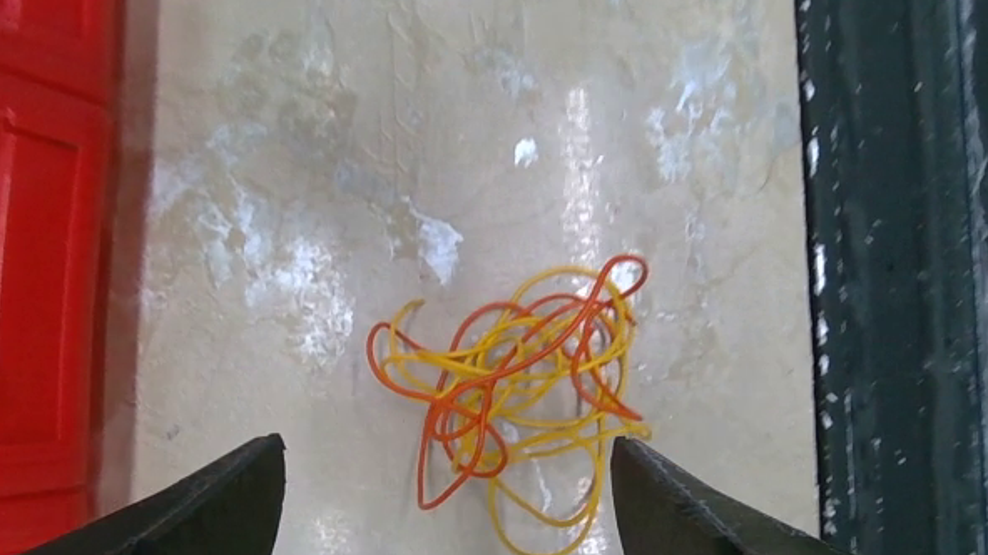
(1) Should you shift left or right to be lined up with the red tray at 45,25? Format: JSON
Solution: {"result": "left"}
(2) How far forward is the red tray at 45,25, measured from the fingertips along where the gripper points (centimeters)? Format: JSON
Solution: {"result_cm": 11.7}
